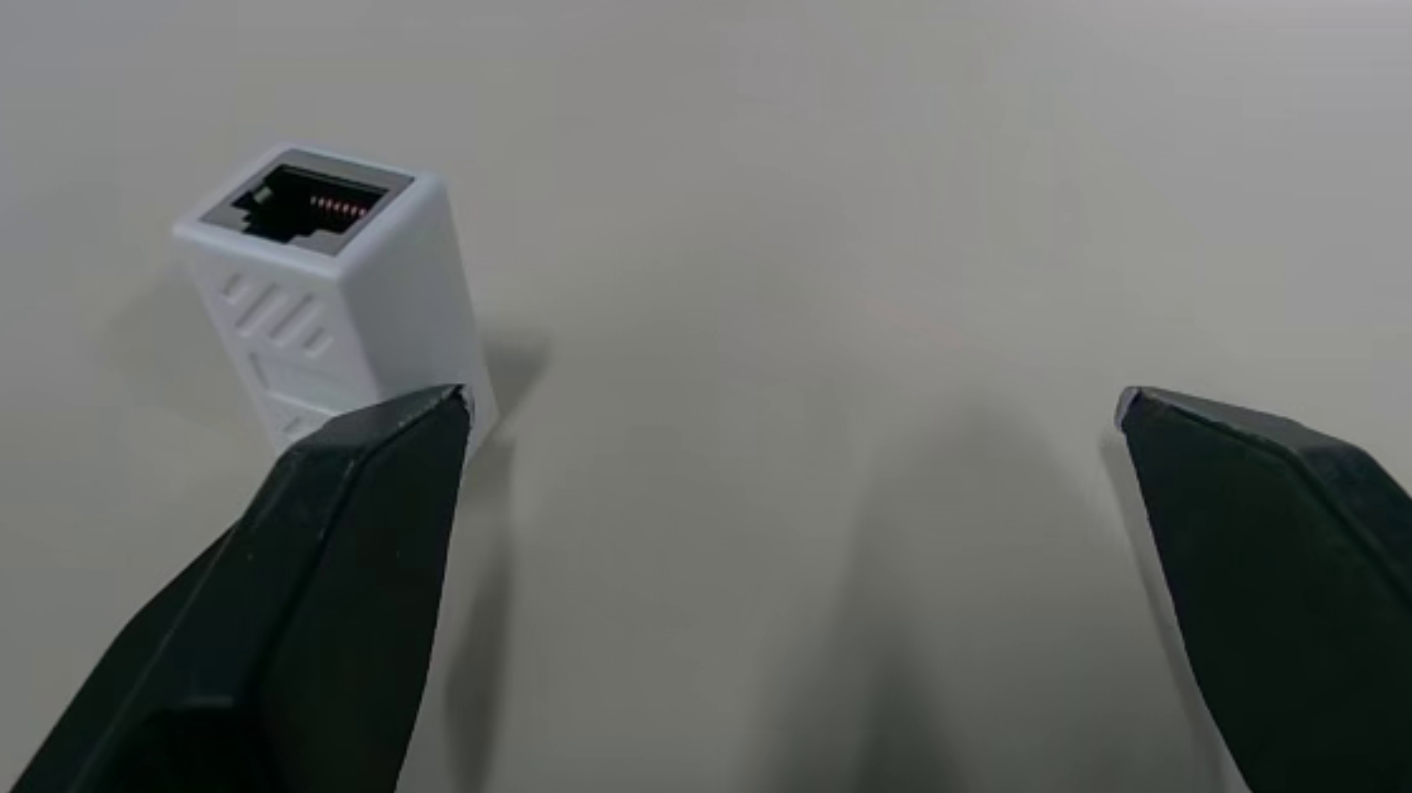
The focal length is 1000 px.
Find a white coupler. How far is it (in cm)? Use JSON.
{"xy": [327, 289], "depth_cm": 8.9}
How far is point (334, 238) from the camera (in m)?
0.09
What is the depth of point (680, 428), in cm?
11.6
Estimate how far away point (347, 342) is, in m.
0.09
